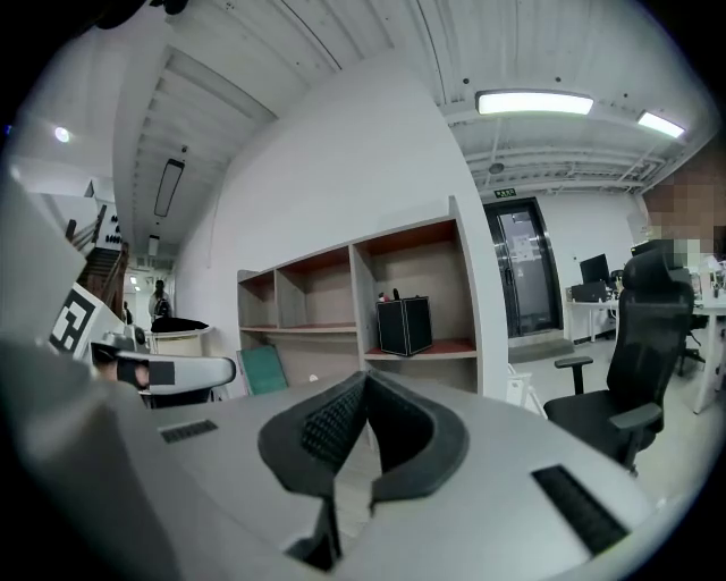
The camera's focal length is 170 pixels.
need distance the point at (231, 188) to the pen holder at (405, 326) 183.9 centimetres
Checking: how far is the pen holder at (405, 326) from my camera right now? 32.5 centimetres
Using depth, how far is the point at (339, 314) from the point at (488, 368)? 47.1 centimetres
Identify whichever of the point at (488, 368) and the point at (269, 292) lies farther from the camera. the point at (269, 292)
